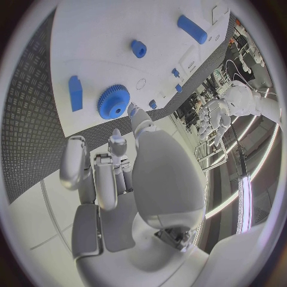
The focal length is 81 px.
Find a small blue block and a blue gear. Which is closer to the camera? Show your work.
Small blue block: at (75, 92), depth ≈ 5.7 cm
Blue gear: at (113, 101), depth ≈ 11.8 cm
Compare the depths: 5.7 < 11.8
Answer: small blue block
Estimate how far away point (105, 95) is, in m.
0.109
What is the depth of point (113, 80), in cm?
10.6
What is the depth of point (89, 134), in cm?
19.2
